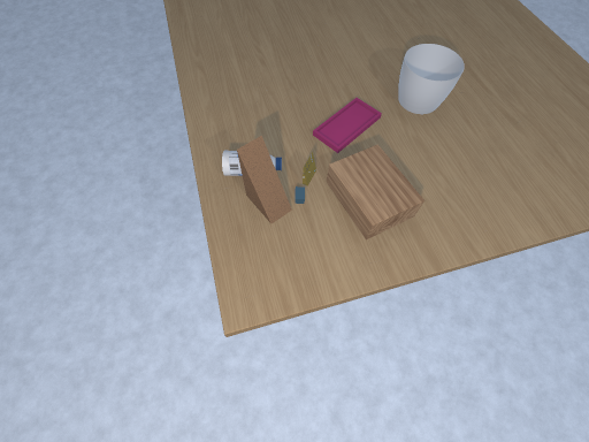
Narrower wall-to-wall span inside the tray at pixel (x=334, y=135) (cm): 7.1
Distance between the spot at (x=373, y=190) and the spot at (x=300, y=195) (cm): 15.4
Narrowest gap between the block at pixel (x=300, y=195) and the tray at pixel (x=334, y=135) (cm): 13.8
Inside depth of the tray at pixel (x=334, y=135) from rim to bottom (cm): 0.9
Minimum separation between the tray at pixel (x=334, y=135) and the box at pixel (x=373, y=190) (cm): 6.1
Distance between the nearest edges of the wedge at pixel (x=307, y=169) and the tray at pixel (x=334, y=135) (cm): 7.4
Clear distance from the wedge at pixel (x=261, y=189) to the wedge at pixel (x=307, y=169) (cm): 6.2
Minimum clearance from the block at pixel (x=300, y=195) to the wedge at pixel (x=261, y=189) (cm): 1.5
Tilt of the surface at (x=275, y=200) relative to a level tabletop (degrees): 58
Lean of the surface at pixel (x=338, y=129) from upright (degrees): 90
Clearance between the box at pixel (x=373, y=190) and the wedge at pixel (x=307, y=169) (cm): 3.3
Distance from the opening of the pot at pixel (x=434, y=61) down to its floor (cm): 11.2
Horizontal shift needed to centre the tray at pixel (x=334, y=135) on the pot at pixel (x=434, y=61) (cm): 22.2
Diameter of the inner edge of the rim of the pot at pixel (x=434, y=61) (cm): 13.8
